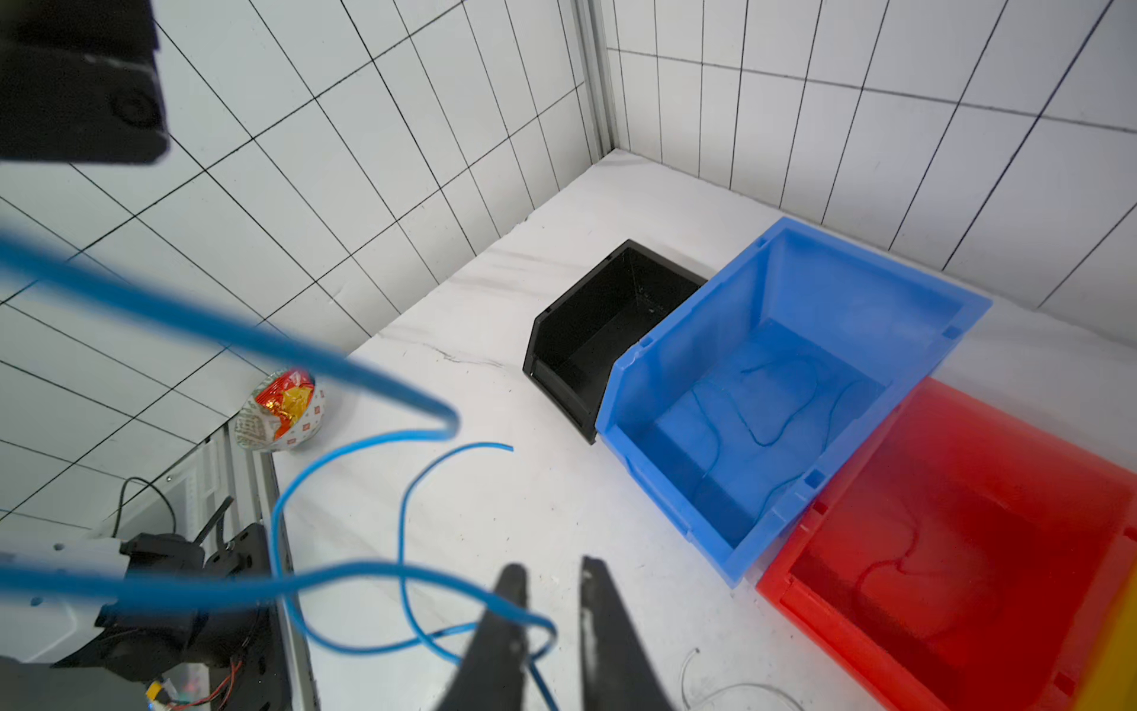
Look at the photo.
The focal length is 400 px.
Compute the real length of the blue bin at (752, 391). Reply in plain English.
The physical length of the blue bin at (752, 391) comes to roughly 0.247 m.
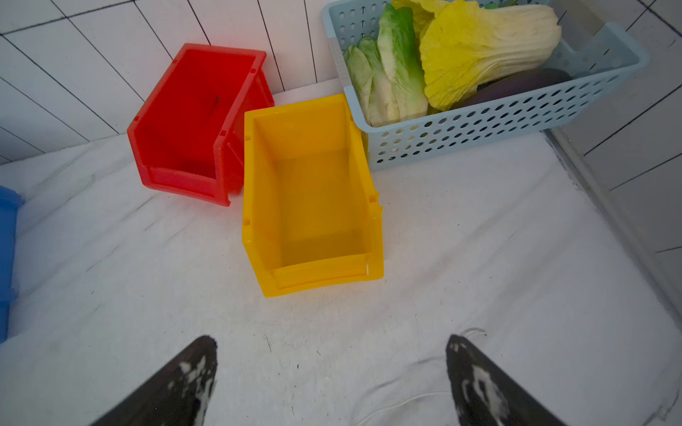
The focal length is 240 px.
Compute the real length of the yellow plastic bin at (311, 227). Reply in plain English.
The physical length of the yellow plastic bin at (311, 227) comes to roughly 0.181 m.
